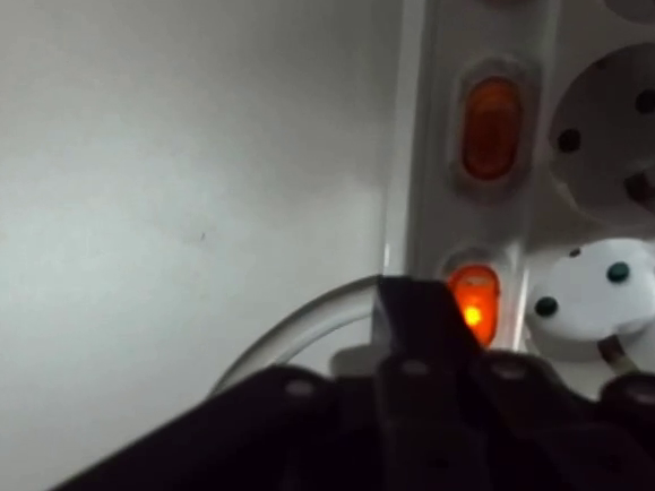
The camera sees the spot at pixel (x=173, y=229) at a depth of 23.1 cm.
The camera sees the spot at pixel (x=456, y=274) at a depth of 19.2 cm.
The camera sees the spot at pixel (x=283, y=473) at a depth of 11.7 cm.
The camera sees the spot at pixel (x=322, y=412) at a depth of 11.8 cm.
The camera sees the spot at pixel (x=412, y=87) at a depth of 18.3 cm.
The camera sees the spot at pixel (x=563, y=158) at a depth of 19.4 cm.
